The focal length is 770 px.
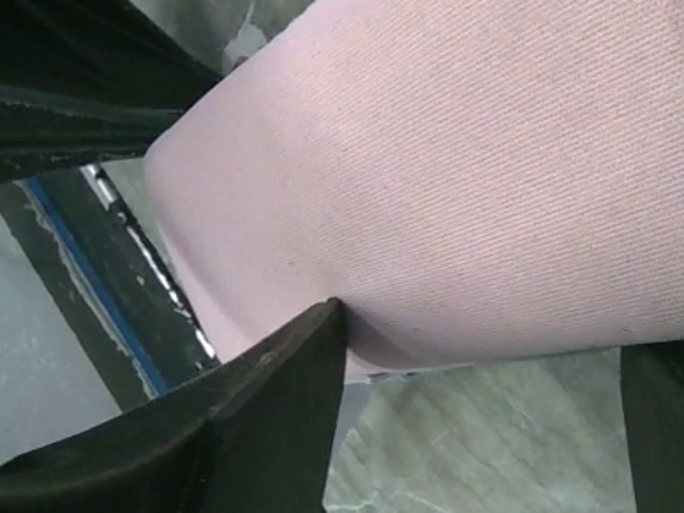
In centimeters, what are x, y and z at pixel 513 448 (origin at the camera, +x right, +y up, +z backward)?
(4.6, -5.2, -20.3)

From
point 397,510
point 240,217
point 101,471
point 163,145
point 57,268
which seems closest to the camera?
point 101,471

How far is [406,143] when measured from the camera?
121mm

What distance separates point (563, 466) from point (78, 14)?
0.18 metres

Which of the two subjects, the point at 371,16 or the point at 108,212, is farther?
the point at 108,212

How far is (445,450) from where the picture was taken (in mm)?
227

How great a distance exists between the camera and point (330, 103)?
0.13 m

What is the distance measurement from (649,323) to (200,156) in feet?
0.34

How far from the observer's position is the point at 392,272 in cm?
13.4

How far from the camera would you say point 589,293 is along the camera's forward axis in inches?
4.23

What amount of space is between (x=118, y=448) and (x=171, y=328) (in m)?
0.27

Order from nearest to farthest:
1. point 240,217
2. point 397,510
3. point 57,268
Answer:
point 240,217, point 397,510, point 57,268

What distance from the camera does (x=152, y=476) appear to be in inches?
3.00

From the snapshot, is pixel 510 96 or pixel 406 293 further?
pixel 406 293

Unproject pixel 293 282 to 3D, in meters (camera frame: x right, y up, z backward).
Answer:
(-0.009, -0.005, -0.159)

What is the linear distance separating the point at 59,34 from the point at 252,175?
0.298ft

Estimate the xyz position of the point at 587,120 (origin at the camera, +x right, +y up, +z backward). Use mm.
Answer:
(32, 18, -97)

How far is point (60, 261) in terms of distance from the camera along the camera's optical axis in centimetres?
42.1

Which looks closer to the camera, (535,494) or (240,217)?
(240,217)

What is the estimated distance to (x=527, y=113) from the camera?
0.10 meters

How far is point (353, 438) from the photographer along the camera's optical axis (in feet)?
0.87

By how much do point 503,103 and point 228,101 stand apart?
0.234 ft

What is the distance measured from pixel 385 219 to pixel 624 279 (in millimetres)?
44
